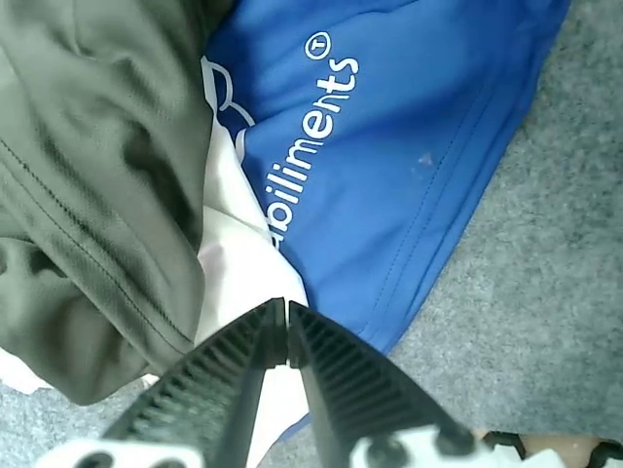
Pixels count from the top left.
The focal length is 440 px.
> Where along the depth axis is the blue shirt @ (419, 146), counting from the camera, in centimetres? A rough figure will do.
20 centimetres.
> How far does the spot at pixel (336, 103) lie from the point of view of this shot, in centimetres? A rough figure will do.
20 centimetres.
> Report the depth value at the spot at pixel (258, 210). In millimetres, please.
218 millimetres.
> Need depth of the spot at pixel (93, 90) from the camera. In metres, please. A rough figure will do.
0.16 metres.
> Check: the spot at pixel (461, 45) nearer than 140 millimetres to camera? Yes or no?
No.
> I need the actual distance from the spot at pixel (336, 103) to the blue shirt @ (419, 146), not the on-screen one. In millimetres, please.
43 millimetres.
